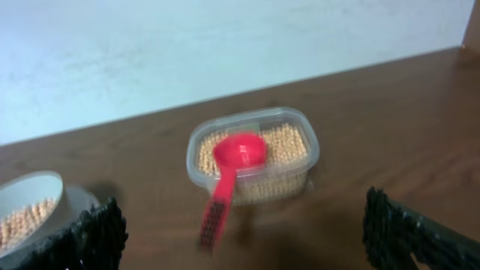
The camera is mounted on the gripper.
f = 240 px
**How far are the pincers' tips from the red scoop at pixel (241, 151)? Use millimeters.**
219

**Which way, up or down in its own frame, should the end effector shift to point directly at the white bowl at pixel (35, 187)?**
down

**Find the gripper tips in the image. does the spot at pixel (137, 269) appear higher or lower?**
lower

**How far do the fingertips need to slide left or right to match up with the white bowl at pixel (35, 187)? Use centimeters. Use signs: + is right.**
-25.8

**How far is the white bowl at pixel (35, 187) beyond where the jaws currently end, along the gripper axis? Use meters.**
0.177

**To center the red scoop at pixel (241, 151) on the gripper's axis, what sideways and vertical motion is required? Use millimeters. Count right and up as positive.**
3, -79

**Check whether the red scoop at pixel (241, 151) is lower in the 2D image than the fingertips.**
no

